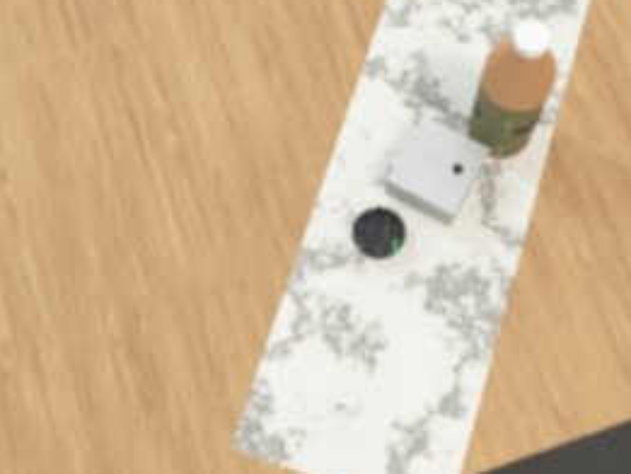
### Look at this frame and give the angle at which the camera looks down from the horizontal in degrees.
74

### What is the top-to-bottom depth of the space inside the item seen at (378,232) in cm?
1.1

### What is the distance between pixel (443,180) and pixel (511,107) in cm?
11.6

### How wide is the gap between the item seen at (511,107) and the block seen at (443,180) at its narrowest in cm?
0.8

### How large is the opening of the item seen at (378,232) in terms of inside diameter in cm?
4.9

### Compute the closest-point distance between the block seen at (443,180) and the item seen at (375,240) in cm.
1.6

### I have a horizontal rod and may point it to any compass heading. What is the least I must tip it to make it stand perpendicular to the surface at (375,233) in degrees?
88

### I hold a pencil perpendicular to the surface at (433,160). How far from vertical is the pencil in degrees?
0

